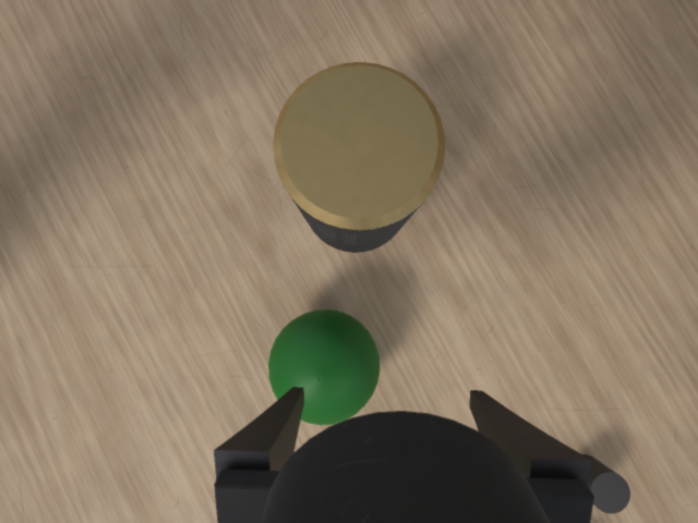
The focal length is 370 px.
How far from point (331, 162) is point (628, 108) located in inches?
9.84

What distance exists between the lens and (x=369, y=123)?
155 millimetres

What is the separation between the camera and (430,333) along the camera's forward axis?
0.846 ft

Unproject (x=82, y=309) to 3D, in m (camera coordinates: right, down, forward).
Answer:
(-0.187, 0.034, 0.260)

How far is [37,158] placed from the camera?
268 millimetres

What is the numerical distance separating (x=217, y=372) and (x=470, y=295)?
184 mm

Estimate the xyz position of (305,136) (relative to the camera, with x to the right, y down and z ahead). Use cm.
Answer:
(-1.8, -5.2, 15.5)

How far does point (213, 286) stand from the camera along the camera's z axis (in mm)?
261

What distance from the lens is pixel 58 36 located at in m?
0.274

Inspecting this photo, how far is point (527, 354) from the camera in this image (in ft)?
0.842

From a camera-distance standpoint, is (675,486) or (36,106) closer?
(675,486)

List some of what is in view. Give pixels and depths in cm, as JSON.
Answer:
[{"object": "can", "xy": [359, 153], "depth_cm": 15.5}, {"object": "cap", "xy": [608, 488], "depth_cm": 22.6}, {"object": "ball", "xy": [325, 365], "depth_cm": 19.2}]

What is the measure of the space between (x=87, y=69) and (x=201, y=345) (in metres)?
0.220

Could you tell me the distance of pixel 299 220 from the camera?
10.39 inches

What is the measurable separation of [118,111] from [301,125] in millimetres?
195

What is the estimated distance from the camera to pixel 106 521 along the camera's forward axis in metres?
0.250
